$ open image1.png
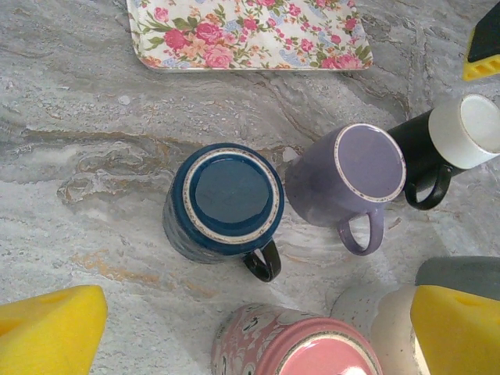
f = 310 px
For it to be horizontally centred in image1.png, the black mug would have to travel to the left.
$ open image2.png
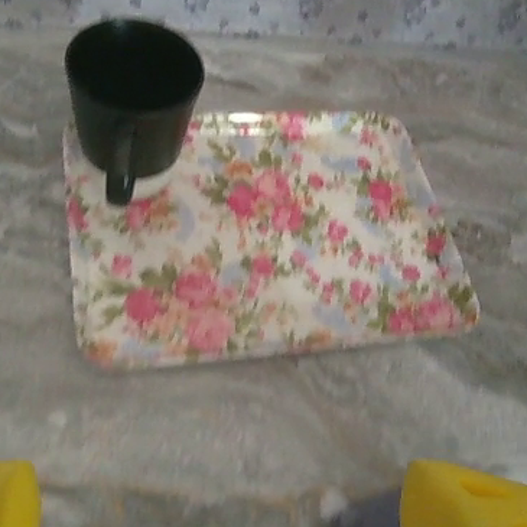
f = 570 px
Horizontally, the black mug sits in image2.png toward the left.
